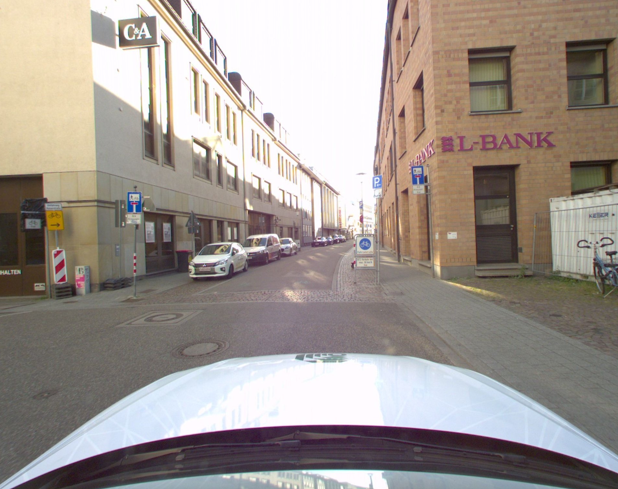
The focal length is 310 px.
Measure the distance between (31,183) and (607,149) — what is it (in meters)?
19.1

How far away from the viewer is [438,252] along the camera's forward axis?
10259 mm

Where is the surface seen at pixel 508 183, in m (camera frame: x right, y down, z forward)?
(6.64, -1.99, 10.22)

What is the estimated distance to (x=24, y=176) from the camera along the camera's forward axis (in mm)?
10959

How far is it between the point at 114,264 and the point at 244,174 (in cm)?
1580

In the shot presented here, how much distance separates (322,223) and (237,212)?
38478mm

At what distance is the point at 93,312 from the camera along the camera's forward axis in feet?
23.7

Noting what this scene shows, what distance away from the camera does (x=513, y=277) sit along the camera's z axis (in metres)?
9.52

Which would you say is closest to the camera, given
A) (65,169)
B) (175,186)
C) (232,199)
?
(65,169)

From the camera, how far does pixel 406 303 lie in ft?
23.7

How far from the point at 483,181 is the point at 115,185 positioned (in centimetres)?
2166

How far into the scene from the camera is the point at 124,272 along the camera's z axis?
1182cm

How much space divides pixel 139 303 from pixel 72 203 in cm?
515

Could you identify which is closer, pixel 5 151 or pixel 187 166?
pixel 5 151

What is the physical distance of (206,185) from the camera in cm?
1867

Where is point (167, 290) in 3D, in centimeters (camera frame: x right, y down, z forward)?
(-469, 150, 1060)

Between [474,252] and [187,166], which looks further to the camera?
[187,166]

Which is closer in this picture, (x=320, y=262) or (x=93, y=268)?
(x=93, y=268)

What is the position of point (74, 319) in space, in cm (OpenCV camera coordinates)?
(-484, 153, 666)

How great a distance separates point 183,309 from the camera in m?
7.08

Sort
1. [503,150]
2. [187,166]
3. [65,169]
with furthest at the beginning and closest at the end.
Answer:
[187,166] → [65,169] → [503,150]

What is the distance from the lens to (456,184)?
9898 millimetres

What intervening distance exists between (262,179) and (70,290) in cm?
2096
